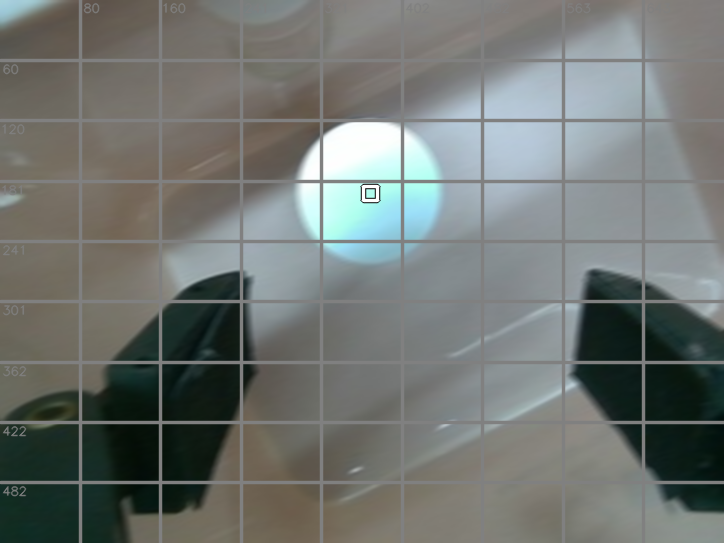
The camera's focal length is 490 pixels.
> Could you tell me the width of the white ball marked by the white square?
3.9 centimetres
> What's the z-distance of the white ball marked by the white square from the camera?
13.5 centimetres
